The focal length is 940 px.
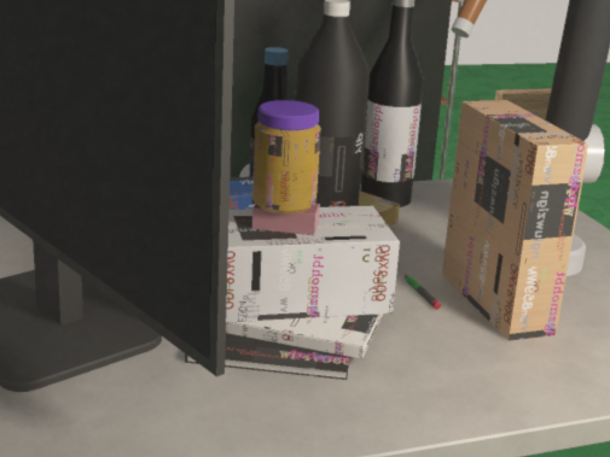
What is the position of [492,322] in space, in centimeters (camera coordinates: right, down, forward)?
(20.7, 10.4, 103.2)

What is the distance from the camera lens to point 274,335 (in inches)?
37.50

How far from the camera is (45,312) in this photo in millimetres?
986

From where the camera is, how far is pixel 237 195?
3.721 feet

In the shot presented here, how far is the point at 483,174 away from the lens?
1025 mm

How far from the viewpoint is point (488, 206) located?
102.0 cm

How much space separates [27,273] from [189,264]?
0.413 m

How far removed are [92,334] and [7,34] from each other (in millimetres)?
305

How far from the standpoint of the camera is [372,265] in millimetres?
969

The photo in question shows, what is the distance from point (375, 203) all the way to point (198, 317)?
0.590 meters

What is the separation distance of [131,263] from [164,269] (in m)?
0.055

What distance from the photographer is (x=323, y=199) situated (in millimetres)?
1154

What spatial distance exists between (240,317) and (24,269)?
299mm

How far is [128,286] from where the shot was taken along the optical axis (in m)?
0.809

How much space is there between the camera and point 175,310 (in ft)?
2.477

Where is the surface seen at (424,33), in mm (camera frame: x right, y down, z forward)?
(223, -365, 1737)

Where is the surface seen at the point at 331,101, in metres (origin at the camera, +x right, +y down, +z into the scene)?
(0.032, -0.150, 1.106)
